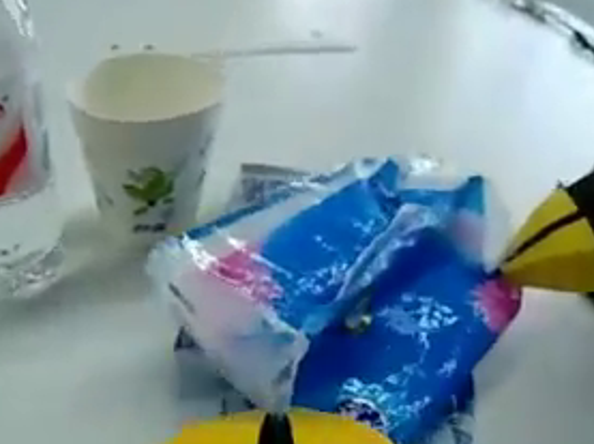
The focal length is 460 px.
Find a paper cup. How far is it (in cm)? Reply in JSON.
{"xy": [134, 97], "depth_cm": 21.7}
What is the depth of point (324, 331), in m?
0.141
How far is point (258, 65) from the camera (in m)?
0.417
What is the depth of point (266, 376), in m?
0.126
